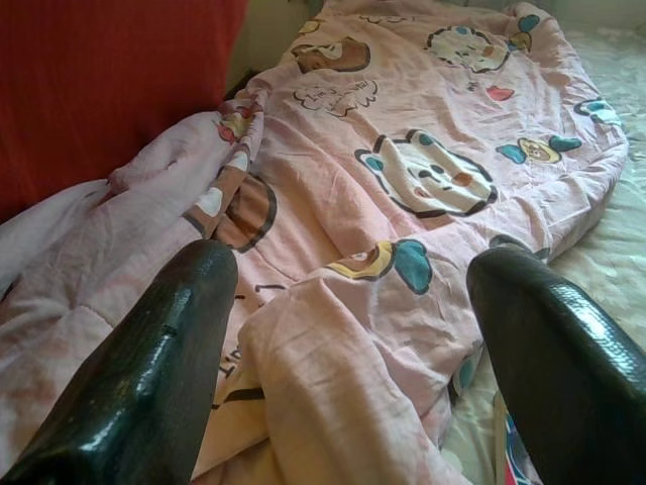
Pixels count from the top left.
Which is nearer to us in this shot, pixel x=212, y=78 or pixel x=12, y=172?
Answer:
Pixel x=12, y=172.
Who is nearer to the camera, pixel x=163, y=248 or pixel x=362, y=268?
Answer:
Pixel x=362, y=268.
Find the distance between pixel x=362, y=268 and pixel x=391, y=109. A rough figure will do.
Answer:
485 mm.
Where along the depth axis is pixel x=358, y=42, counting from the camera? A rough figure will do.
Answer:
913 mm.
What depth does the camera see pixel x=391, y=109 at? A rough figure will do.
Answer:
727 mm.
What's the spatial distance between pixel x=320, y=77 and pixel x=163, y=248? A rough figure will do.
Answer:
533 mm.
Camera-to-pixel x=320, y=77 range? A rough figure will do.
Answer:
797 mm.
